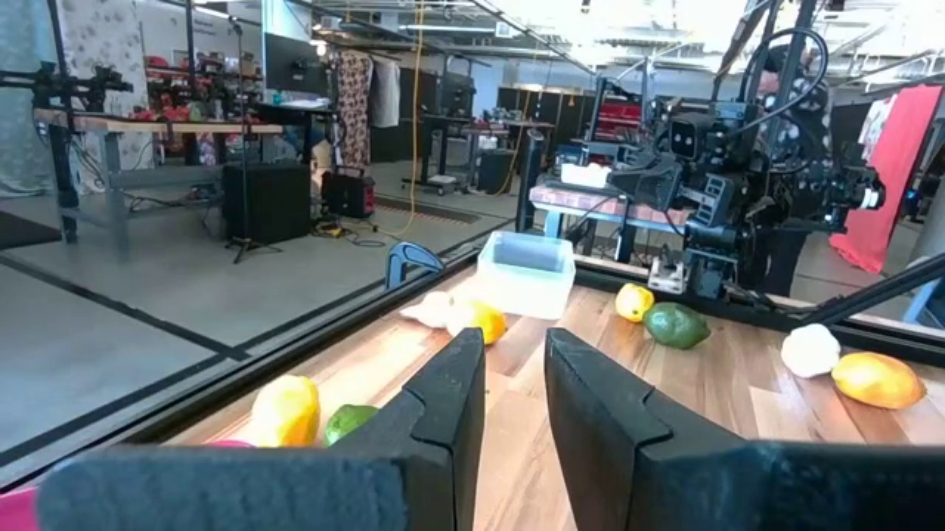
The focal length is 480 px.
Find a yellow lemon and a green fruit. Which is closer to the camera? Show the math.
Yellow lemon: at (284, 421), depth: about 31.8 cm
Green fruit: at (677, 326), depth: about 56.5 cm
Depths: 31.8 < 56.5
Closer to the camera: yellow lemon
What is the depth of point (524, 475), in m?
0.346
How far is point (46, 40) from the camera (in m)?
3.191
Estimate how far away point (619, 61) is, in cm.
466.5
